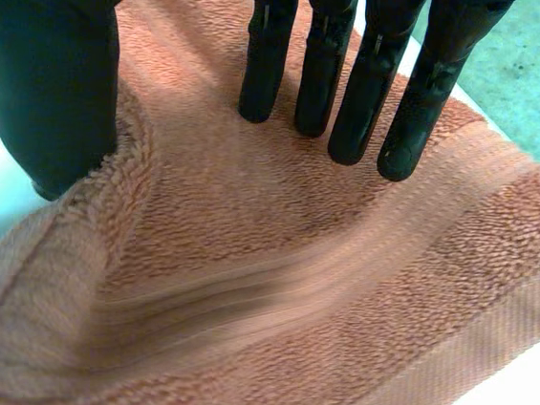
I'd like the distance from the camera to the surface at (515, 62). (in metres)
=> 0.563
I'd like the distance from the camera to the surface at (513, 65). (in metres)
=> 0.565
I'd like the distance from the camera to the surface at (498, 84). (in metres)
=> 0.584
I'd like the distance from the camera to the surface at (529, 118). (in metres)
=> 0.570
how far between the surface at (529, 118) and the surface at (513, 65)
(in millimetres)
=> 85
